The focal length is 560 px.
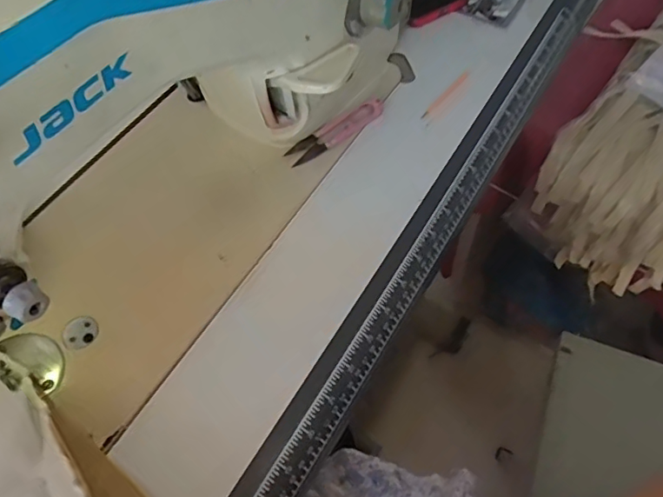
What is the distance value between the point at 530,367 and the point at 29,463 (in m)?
0.982

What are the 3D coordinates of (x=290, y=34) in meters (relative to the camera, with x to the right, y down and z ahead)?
(-0.027, -0.143, 0.375)

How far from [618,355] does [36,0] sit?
0.662 m

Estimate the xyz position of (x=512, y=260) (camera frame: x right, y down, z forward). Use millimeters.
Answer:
(332, 22, 1009)

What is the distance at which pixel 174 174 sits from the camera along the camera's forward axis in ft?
1.622

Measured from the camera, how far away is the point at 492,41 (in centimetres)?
56.2

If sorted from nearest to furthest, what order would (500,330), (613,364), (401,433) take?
(613,364)
(500,330)
(401,433)

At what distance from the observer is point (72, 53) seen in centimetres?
26.2

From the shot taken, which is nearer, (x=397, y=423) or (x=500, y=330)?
(x=500, y=330)

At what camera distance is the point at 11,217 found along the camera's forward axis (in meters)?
0.280

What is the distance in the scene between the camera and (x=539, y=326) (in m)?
1.065

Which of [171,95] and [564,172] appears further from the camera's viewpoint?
[564,172]

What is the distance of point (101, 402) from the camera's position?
37.9cm

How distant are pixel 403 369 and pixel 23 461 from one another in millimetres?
951

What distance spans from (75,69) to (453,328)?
0.981 meters

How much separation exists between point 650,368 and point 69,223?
2.088ft

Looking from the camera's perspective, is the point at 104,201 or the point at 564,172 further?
the point at 564,172

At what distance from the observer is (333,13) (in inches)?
15.61

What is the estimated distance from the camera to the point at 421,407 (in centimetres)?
120.8

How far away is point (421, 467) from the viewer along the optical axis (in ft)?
3.994

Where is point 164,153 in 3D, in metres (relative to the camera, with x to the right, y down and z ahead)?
(-0.148, -0.084, 0.501)

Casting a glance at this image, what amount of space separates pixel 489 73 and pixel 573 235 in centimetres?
31.0

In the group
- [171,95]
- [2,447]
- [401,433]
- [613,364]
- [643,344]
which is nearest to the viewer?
[2,447]
